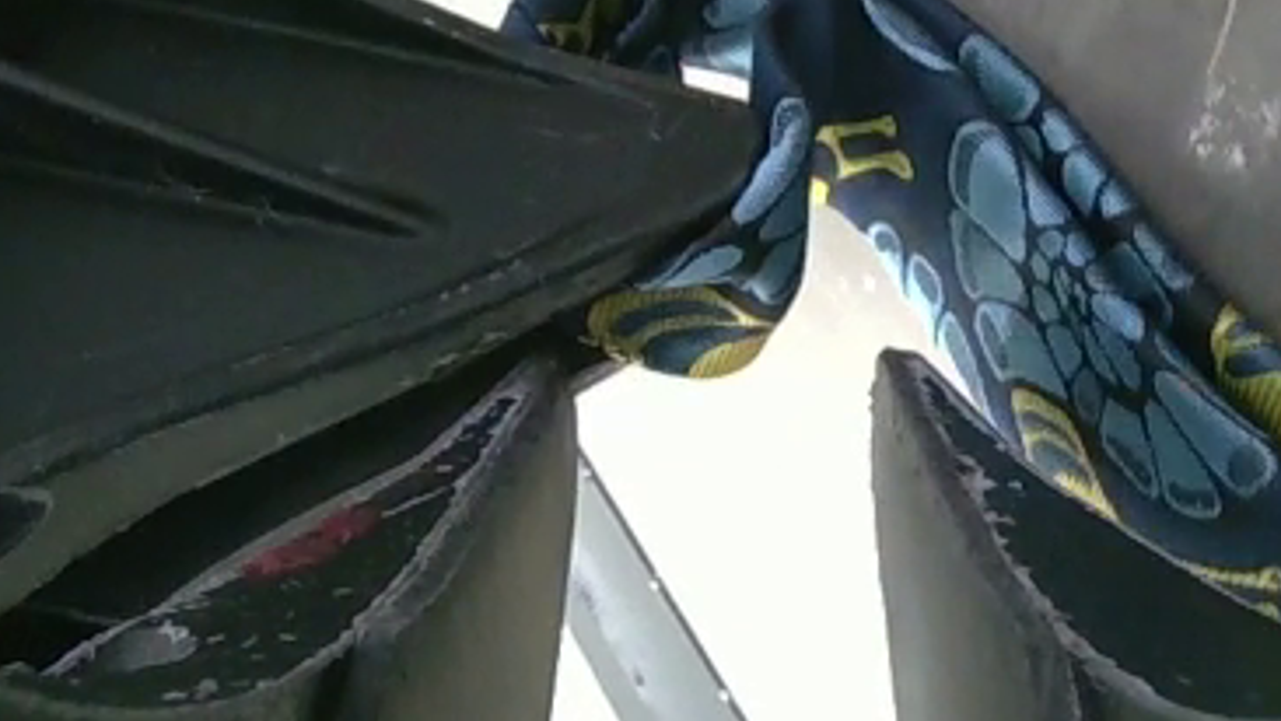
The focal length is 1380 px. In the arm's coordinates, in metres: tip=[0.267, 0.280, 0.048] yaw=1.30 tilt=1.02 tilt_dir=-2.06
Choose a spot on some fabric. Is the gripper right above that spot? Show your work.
Fabric: pixel (1121, 376)
Spot straight below the gripper: (914, 293)
Offset right in the picture ≈ 0.031 m
Offset up in the picture ≈ 0.014 m (as if seen from straight overhead; perspective puts the point's pixel below the landing spot)
Picture right, in the arm's axes = (cos(yaw), sin(yaw)) = (cos(1.30), sin(1.30)) = (0.267, 0.964)
Picture up, in the arm's axes = (-sin(yaw), cos(yaw)) = (-0.964, 0.267)
Move = offset right · picture right + offset up · picture up = 0.031 · (0.267, 0.964) + 0.014 · (-0.964, 0.267) = (-0.005, 0.034) m
Target = tip + move = (0.267, 0.280) + (-0.005, 0.034) = (0.262, 0.314) m
Length of the move = √((-0.005)² + 0.034²) = 0.034 m
Lined up (within 0.02 m)? 0.034 ≥ 0.02, so no
